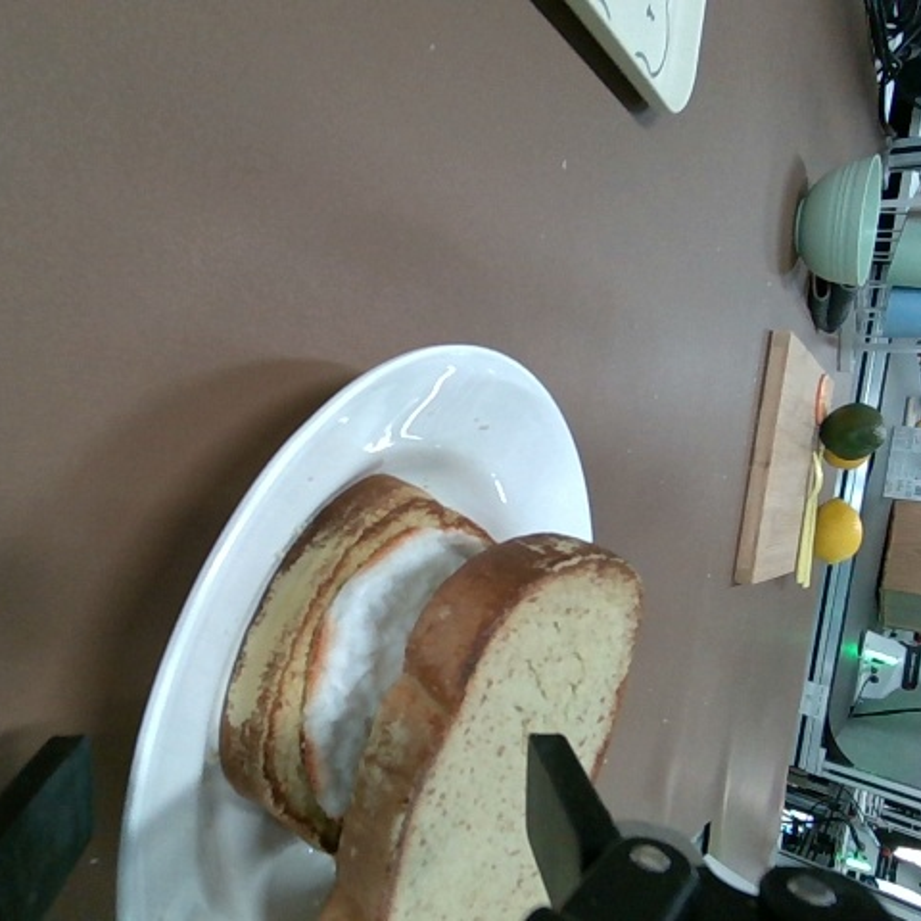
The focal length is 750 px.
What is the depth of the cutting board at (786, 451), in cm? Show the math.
Real size ≈ 24.1 cm
Endpoints: (766, 581), (803, 344)
Apparent size = √((803 − 766)² + (581 − 344)²) = 240 px
Distance = focal length × real size ÷ apparent size = 750 × 24.1 ÷ 240 = 75.3 cm
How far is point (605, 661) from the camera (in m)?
0.224
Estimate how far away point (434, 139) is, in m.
0.243
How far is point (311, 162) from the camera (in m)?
0.202
